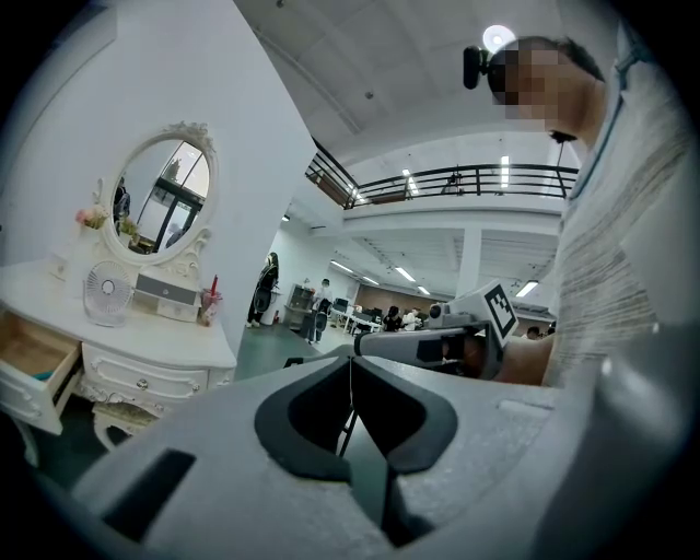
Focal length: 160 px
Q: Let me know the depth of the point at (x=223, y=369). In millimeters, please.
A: 413
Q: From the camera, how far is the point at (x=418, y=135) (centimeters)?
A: 284.1
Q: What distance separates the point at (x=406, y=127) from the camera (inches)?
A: 116.0
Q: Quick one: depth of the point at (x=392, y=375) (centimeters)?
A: 7.7
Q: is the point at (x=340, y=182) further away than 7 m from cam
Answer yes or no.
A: No
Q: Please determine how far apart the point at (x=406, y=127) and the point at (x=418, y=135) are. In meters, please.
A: 0.398
